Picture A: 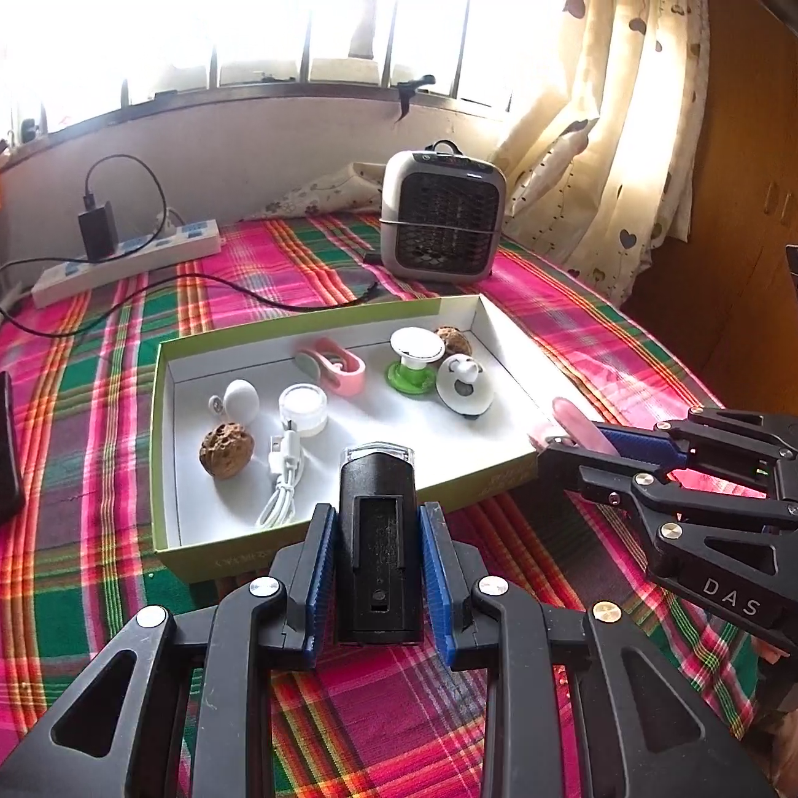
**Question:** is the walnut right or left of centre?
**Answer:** left

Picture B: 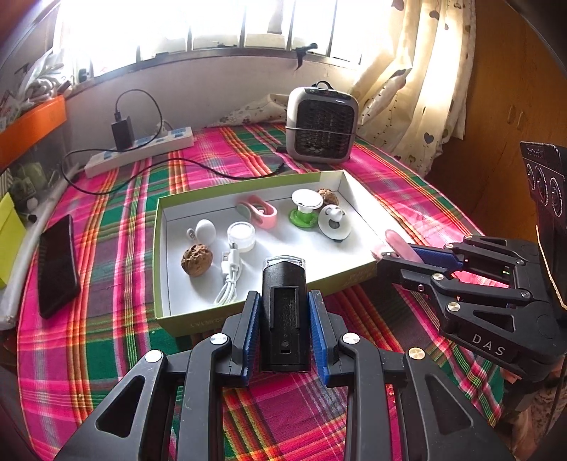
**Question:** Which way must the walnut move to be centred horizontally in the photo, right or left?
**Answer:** right

